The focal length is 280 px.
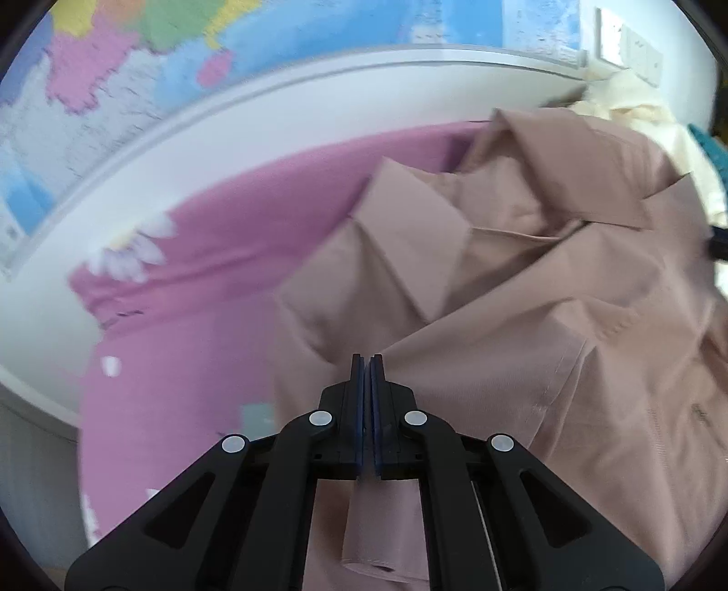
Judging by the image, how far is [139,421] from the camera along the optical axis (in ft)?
0.579

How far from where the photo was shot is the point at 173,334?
23.1 cm

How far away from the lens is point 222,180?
0.758 feet

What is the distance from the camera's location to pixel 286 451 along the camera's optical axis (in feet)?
0.203

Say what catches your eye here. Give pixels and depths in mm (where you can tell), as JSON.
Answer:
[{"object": "dusty-pink jacket", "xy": [546, 318]}, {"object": "pink bedsheet", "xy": [205, 281], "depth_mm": 281}]

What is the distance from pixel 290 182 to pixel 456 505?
0.890ft

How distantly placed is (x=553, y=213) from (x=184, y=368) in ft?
1.146

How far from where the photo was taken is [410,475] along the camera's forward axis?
6.6cm

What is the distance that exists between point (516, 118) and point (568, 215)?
0.325 feet

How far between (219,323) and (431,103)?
11.41 inches

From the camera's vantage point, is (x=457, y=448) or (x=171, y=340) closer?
(x=457, y=448)

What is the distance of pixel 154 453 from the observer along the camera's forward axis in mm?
159

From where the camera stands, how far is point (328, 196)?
0.269 m

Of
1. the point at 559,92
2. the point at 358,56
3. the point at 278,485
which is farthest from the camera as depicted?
the point at 559,92

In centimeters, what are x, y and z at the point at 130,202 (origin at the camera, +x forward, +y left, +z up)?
(20.5, 24.3, 9.5)

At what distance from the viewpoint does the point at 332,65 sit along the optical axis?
0.590 ft

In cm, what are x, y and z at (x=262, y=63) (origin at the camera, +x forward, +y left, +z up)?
(15.4, 8.0, 18.0)

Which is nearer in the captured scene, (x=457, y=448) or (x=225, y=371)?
(x=457, y=448)
